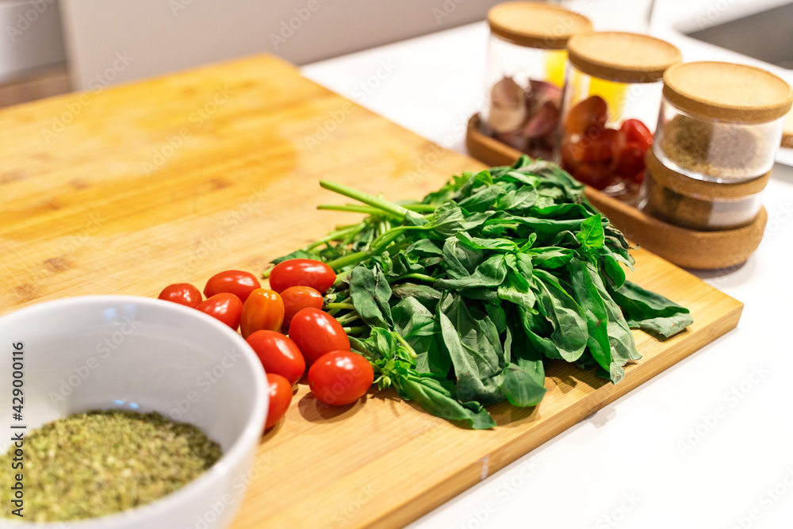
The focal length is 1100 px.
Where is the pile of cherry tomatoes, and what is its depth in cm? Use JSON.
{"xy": [283, 321], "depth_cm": 64.0}
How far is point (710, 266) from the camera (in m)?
0.72
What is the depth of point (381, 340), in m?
0.60
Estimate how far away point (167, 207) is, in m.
0.76
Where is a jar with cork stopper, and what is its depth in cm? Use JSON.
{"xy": [612, 107], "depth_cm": 76.9}
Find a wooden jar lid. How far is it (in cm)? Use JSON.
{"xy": [702, 185], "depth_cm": 69.4}
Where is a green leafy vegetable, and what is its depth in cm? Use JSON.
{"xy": [486, 289], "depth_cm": 61.0}
